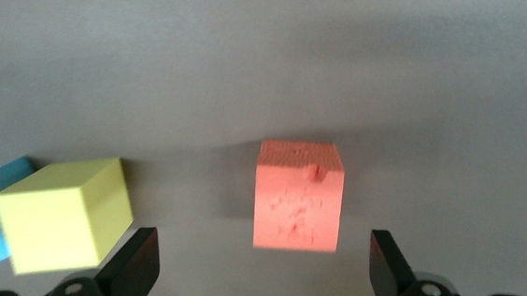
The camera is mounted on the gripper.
Would the yellow block at (x=63, y=217) need to be nudged right or left to be horizontally centred in the image? Answer: right
Euclidean distance to the gripper's fingertips: which is smaller, that of the orange cube at (x=299, y=182) or that of the blue block at (x=5, y=176)? Name the object. Answer: the orange cube
After a forward step of 7 in, would the gripper's fingertips sit short of the yellow block at (x=63, y=217)? Answer: no
